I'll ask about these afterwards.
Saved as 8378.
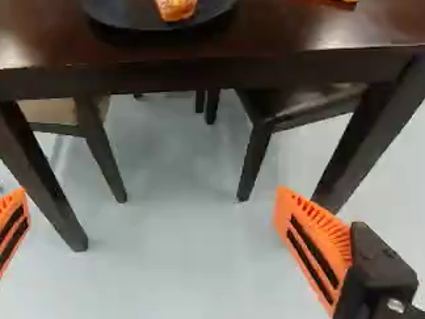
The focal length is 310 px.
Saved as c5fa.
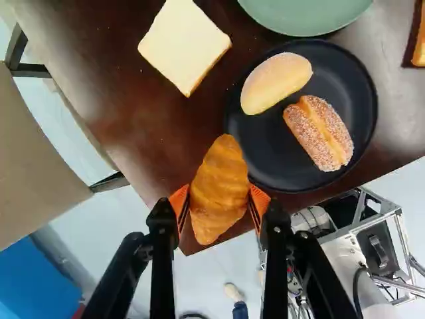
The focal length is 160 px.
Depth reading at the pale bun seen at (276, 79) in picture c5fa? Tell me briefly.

About 22.1 cm.

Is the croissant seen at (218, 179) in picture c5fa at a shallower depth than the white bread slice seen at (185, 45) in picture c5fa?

yes

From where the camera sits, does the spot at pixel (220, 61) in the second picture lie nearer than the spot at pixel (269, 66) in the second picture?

no

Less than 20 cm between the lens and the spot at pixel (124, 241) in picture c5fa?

yes

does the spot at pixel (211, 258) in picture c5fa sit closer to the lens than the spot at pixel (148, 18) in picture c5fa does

no

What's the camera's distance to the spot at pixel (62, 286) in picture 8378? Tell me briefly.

I'd estimate 91.0 cm.

